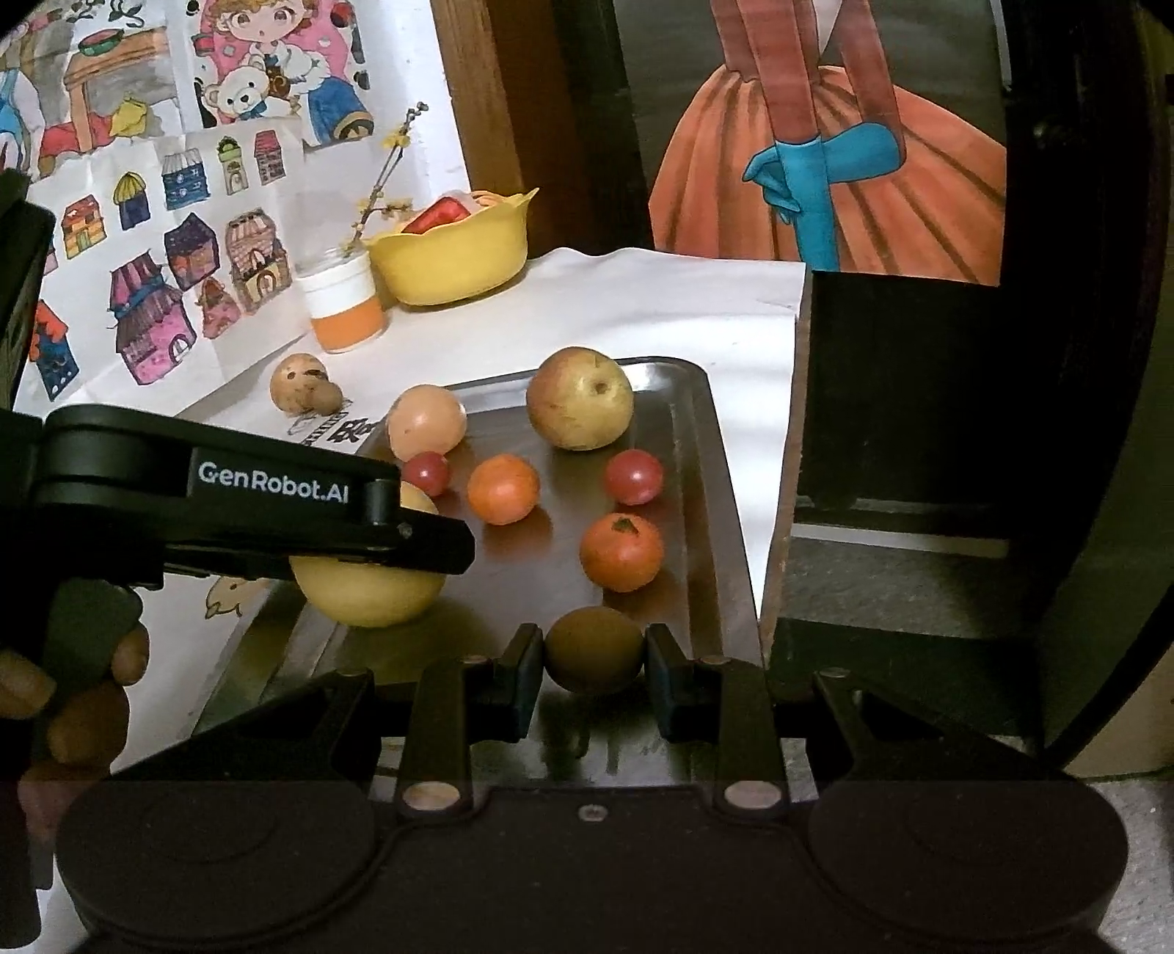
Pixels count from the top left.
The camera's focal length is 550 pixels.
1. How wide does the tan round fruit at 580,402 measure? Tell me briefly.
52 mm or so.
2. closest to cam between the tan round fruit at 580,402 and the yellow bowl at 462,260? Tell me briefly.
The tan round fruit.
